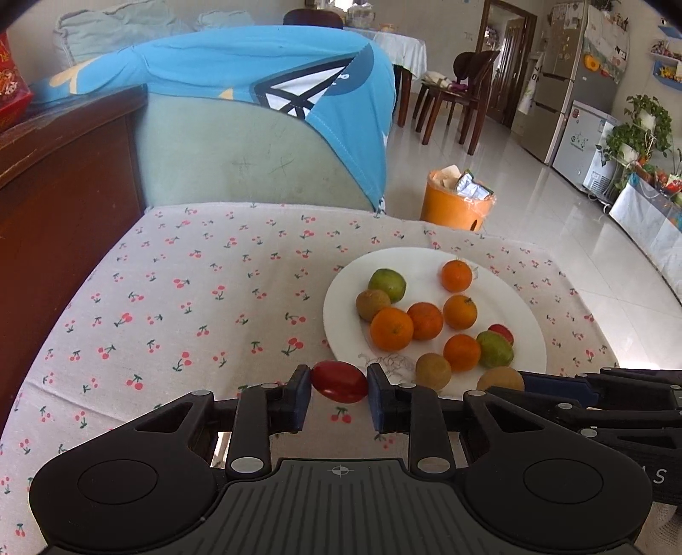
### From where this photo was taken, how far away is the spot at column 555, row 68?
about 1934 mm

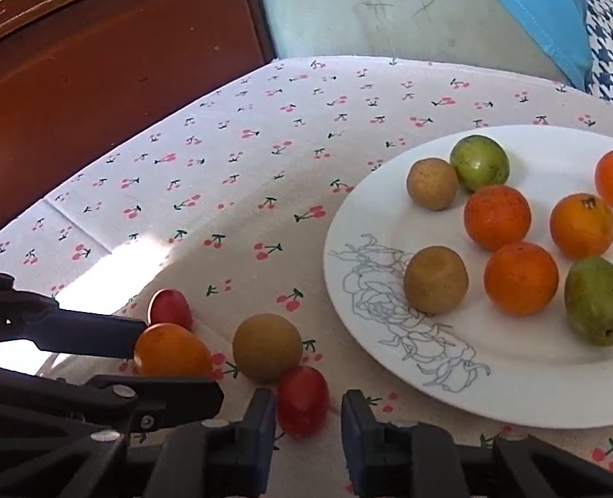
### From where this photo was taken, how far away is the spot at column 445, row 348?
about 179 mm

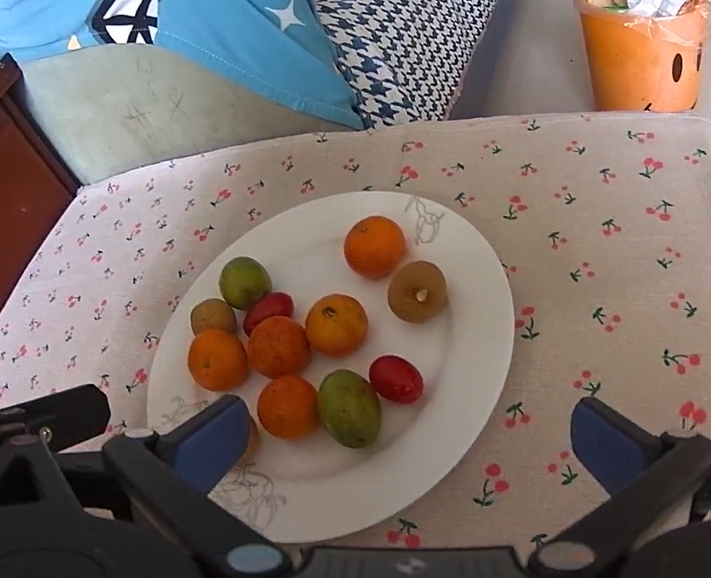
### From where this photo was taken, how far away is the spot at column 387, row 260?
about 278 mm

